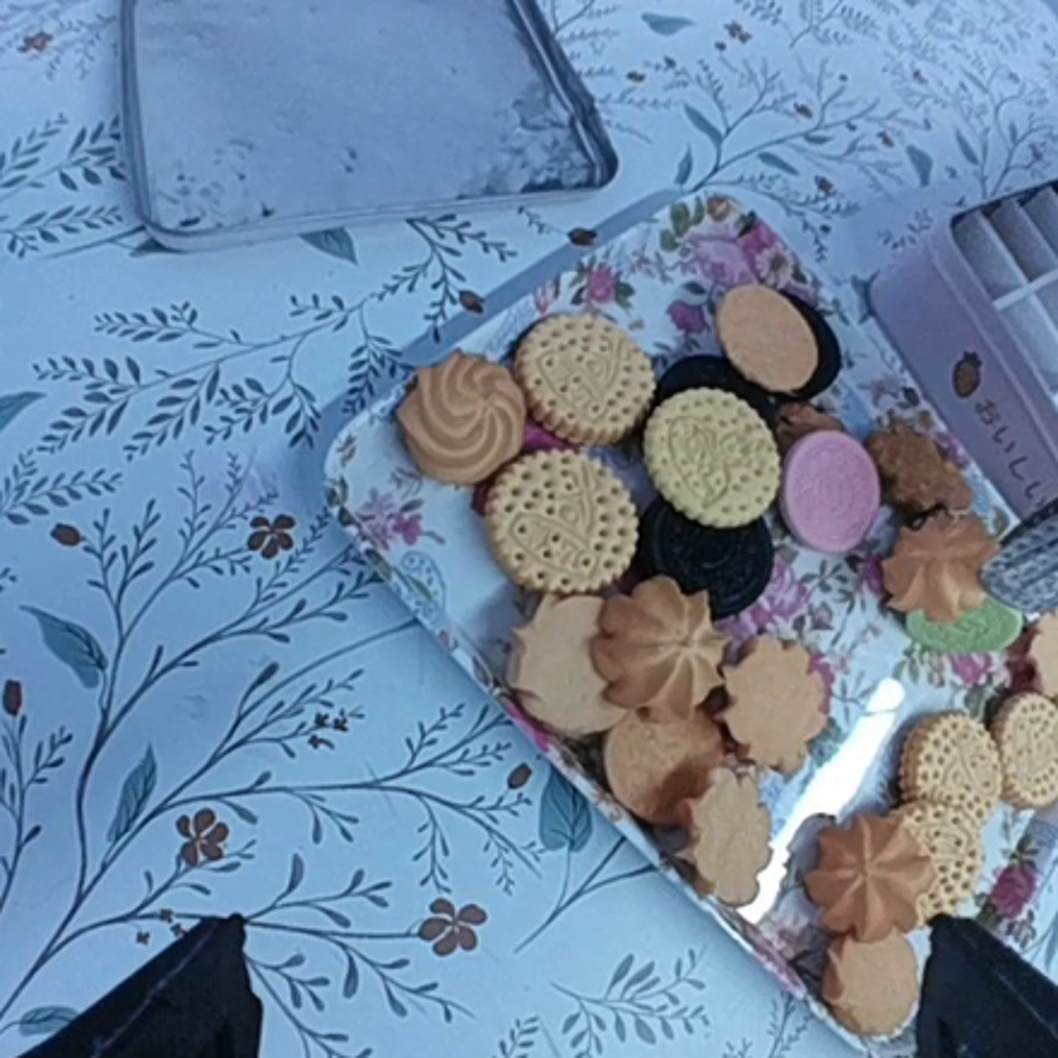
I'm trying to tell which is farther from the camera, the golden cookie at pixel (712, 455) or the floral tray at pixel (664, 275). -> floral tray
Can the hand, opened 6 centimetres, get around the flower-shaped cookie at pixel (657, 648)? (Y/N) -> Y
